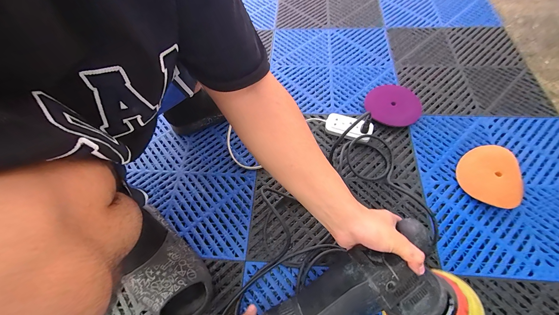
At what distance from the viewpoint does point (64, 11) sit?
157mm

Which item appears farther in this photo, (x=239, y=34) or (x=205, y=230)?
(x=205, y=230)

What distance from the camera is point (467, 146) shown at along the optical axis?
611 mm

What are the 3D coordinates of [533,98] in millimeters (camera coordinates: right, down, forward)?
(717, -167, 677)

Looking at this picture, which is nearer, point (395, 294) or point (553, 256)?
point (395, 294)

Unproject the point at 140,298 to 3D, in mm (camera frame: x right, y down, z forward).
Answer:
(-254, 258, 439)

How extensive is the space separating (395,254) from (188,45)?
1.199ft

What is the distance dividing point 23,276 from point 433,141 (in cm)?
73.1

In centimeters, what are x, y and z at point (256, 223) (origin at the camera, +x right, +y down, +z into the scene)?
(-5.2, 15.1, 54.9)

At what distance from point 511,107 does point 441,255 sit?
51.1 cm

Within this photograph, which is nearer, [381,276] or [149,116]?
[149,116]

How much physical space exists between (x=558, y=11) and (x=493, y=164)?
2.591 ft

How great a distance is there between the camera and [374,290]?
0.321m

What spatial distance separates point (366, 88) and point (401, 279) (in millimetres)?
537

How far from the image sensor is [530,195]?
1.806 ft

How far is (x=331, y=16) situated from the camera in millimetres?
938

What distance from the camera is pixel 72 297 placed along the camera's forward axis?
134mm

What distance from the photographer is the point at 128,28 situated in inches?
7.28

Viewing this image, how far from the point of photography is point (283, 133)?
12.55 inches

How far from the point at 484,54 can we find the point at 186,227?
104.6cm

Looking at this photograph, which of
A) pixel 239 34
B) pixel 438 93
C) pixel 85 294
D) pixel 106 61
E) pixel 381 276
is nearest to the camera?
pixel 85 294

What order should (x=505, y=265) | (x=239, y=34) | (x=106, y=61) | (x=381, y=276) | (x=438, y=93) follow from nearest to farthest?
(x=106, y=61) < (x=239, y=34) < (x=381, y=276) < (x=505, y=265) < (x=438, y=93)

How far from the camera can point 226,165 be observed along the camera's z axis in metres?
0.626
